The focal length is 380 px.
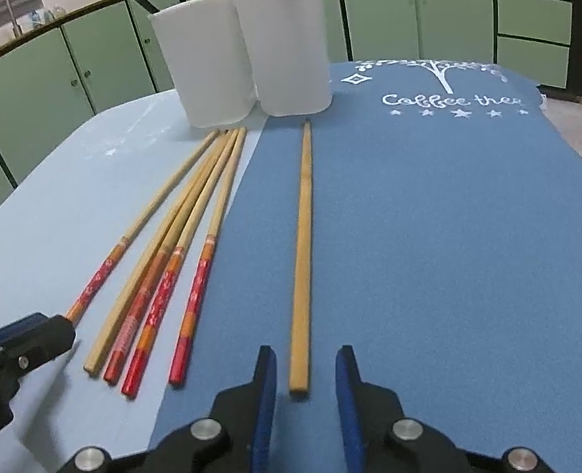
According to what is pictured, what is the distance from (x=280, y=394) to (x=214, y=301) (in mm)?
60

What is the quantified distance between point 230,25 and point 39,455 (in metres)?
0.324

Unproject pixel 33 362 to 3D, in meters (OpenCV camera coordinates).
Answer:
(-0.114, 0.052, 0.132)

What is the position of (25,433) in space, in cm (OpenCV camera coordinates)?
(-13.1, 9.2, 13.2)

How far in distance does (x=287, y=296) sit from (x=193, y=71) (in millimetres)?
242

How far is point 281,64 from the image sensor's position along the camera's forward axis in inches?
11.79

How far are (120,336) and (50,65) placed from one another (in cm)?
161.7

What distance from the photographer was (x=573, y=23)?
1.152 meters

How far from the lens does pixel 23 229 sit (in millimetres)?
290

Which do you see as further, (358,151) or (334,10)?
(334,10)

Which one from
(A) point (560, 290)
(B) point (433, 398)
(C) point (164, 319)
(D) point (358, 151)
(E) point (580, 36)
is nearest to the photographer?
(B) point (433, 398)

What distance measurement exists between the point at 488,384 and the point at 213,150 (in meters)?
0.257

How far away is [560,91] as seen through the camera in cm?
140.2

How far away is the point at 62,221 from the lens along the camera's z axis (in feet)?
0.911

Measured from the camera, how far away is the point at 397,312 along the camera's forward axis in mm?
152

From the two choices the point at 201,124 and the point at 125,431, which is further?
the point at 201,124

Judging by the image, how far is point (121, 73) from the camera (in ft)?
5.275

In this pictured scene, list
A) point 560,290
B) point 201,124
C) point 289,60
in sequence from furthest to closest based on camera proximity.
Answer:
point 201,124, point 289,60, point 560,290

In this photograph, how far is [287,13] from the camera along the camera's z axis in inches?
10.46

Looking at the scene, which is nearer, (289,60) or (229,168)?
(229,168)

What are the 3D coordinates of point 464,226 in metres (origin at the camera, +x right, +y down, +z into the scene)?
(0.090, -0.006, 0.184)

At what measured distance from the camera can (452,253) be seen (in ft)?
0.561

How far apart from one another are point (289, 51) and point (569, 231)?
246mm
